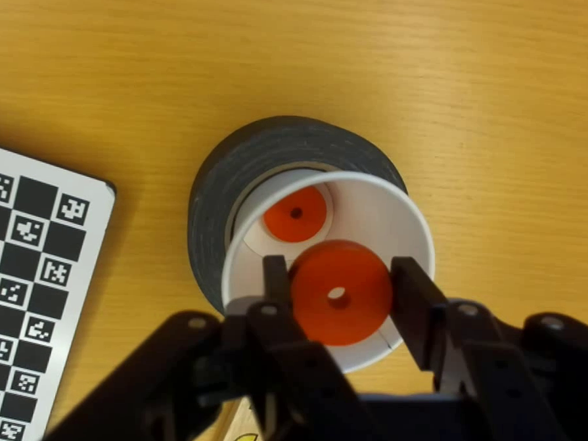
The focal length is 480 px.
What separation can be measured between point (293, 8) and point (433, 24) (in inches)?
3.26

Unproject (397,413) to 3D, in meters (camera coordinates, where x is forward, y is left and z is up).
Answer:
(0.093, -0.019, -0.037)

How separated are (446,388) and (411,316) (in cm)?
3.3

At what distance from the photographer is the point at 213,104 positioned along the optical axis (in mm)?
272

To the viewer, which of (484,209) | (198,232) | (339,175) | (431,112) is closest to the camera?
(339,175)

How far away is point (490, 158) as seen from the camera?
0.316 meters

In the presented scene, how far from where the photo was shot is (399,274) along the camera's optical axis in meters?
0.162

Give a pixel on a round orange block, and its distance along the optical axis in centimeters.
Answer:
(349, 321), 16.7 centimeters

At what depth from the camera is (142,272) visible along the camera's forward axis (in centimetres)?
29.1

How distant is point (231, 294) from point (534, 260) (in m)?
0.242

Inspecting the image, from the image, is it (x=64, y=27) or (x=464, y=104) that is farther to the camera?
(x=464, y=104)

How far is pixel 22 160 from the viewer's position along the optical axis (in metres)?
0.240

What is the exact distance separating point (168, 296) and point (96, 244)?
0.059 meters

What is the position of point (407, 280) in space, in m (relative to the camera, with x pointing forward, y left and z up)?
(0.153, -0.035, -0.019)

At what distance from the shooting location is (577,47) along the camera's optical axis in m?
0.308

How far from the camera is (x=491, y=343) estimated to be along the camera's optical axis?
10.9 cm

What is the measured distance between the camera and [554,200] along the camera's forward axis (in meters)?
0.334

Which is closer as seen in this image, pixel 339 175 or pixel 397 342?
pixel 339 175
